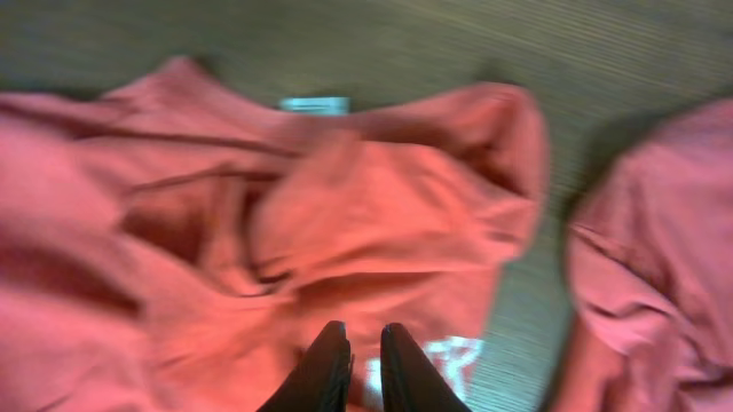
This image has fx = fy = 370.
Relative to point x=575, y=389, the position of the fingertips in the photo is higher.
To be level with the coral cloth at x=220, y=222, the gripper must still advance 0.092 metres.
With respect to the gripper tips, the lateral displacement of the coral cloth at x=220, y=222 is 0.072 metres to the left.
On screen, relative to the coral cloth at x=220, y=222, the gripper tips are lower.
